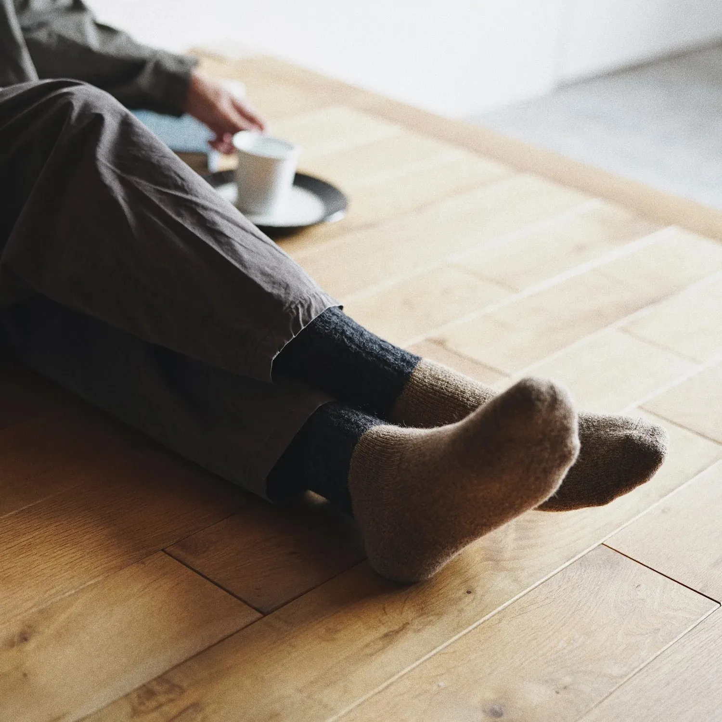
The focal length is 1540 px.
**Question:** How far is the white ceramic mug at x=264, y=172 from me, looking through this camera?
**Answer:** 1.82 m

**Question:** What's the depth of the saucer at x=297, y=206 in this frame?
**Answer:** 1.91 m

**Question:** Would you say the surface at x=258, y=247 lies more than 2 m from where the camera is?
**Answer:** No

